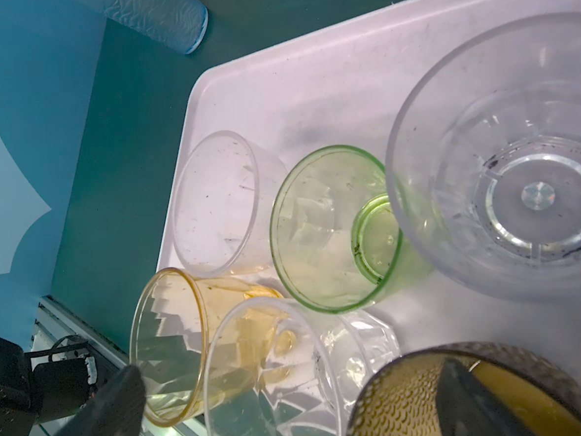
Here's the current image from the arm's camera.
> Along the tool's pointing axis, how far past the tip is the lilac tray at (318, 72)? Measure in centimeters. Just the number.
23.4
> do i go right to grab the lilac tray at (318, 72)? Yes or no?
yes
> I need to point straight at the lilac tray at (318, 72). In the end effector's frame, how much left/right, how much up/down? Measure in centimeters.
3.4 right and 4.4 up
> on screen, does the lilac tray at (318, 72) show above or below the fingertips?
above
